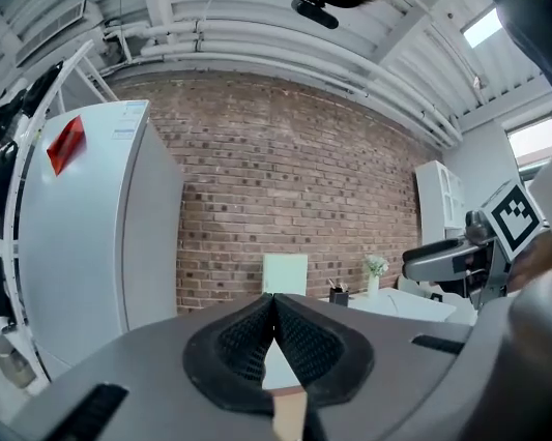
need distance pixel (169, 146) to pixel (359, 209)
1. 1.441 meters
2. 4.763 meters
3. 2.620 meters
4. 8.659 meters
1.
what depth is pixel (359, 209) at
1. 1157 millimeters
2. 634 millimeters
1.
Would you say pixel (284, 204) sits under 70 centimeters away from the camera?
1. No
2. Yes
1.
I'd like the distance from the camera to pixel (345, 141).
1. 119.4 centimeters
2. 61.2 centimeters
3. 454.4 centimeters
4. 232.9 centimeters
1.
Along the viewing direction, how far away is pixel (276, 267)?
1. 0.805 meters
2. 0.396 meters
1.
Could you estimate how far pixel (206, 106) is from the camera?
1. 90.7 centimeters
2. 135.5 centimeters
1.
